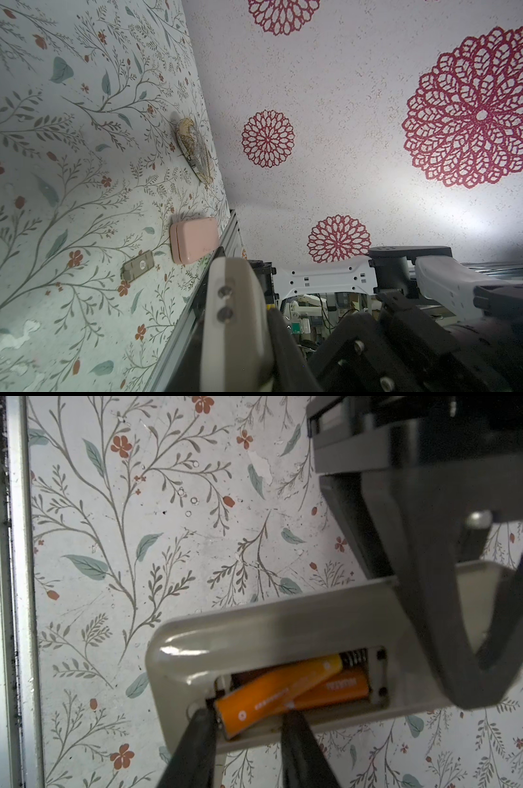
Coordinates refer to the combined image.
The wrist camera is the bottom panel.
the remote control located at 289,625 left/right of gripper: Right.
